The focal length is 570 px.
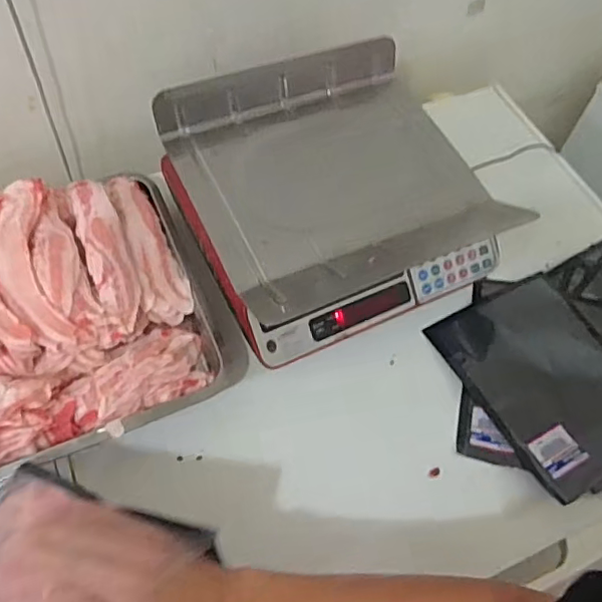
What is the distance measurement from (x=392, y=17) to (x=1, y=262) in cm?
64.7

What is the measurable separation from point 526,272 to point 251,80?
0.46m

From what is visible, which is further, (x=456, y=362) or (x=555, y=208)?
(x=555, y=208)

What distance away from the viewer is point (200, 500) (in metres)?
0.62

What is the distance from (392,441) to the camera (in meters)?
0.66

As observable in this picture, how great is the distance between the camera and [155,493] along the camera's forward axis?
2.000 ft

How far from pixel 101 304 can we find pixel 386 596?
0.42m

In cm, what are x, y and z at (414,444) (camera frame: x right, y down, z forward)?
(13.0, 16.5, 65.2)

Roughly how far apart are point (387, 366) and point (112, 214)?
0.38m

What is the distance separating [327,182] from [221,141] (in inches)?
5.72

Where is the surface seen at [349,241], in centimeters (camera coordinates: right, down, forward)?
(5.7, -7.0, 66.4)

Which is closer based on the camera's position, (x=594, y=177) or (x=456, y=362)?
(x=456, y=362)

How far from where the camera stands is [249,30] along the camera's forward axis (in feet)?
2.54

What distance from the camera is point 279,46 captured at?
80.6 cm

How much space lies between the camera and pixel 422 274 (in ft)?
2.30

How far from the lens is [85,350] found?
2.090ft

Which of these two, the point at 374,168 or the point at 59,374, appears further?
the point at 374,168

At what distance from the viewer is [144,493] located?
60.6cm

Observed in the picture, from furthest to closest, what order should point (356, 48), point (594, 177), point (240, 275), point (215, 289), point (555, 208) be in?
point (594, 177) > point (555, 208) > point (356, 48) > point (215, 289) > point (240, 275)

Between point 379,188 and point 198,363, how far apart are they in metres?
0.31

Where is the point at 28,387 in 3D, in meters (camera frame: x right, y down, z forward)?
(-0.283, 0.090, 0.592)

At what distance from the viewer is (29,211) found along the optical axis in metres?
0.66

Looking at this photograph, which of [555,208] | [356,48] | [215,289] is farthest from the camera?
[555,208]
